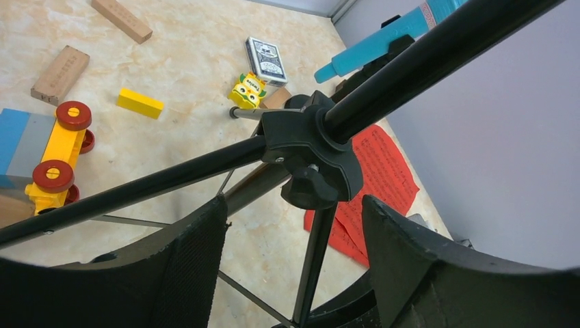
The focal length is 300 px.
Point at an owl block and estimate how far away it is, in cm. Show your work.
Location: (248, 92)
Edges: (237, 84), (260, 99)
Apparent span = sqrt((260 - 237)^2 + (99 - 84)^2) = 27 px
Real span ≈ 4.5 cm
Depth = focal length * real span / apparent span = 300 * 4.5 / 27 = 50.0 cm
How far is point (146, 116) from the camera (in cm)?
38.1
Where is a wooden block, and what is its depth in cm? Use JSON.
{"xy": [51, 88], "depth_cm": 31.4}
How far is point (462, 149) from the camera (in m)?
0.728
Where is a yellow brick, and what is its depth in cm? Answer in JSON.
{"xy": [133, 102], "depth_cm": 35.8}
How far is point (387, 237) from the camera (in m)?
0.105
